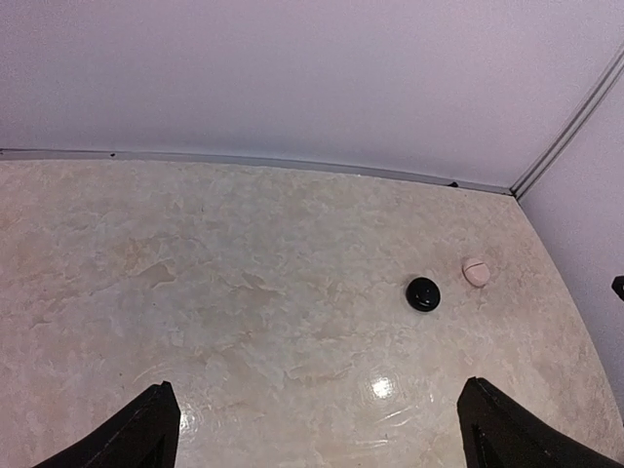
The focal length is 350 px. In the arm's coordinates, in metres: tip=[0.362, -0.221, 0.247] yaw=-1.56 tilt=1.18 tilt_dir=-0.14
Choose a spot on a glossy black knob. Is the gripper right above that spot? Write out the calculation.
Glossy black knob: pixel (423, 292)
Where the gripper would land: (228, 451)
Error right in the picture: about 0.234 m
Error up in the picture: about 0.202 m
Picture right, in the arm's axes = (cos(yaw), sin(yaw)) = (cos(-1.56), sin(-1.56)) = (0.011, -1.000)
Picture up, in the arm's axes = (-sin(yaw), cos(yaw)) = (1.000, 0.011)
Move = error right * picture right + error up * picture up = 0.234 * (0.011, -1.000) + 0.202 * (1.000, 0.011) = (0.205, -0.232) m
New position = tip + move = (0.362, -0.221) + (0.205, -0.232) = (0.567, -0.453) m
Distance to move = sqrt(0.205^2 + (-0.232)^2) = 0.310 m
Lined up (within 0.02 m)? 0.310 >= 0.02, so no
